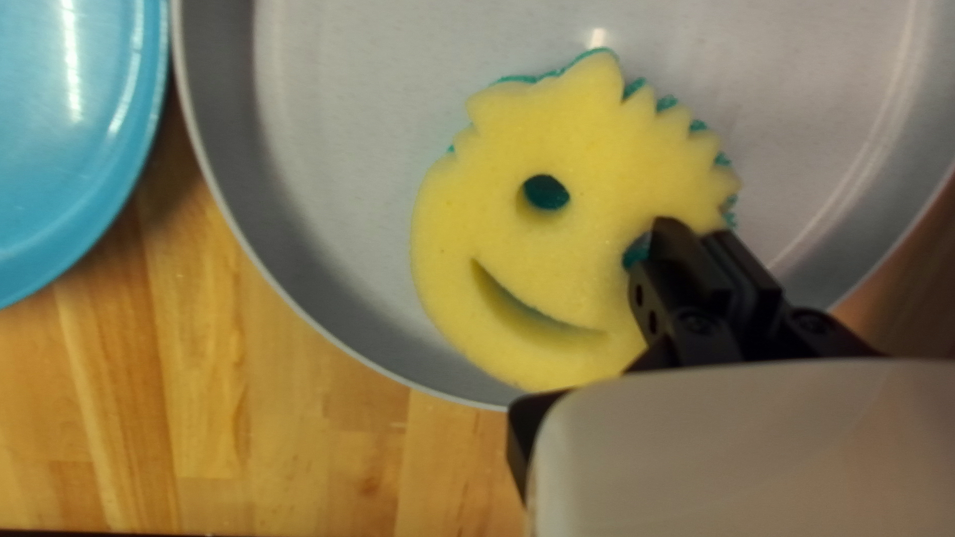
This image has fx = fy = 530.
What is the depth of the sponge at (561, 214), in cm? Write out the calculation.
Real size: about 9.6 cm
Edges: (468, 358), (647, 84)
Size in the image = sqrt((647 - 468)^2 + (358 - 84)^2) = 327 px
Depth = focal length * real size / size in the image = 530 * 9.6 / 327 = 15.6 cm
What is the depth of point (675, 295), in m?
0.127
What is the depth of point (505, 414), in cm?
24.5
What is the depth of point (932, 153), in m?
0.182
